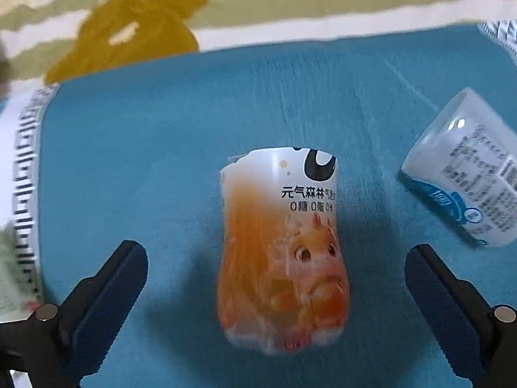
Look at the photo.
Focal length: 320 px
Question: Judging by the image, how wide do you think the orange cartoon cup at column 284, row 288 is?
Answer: Maybe 5.0 cm.

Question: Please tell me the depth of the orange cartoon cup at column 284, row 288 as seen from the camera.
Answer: It's 11.6 cm away.

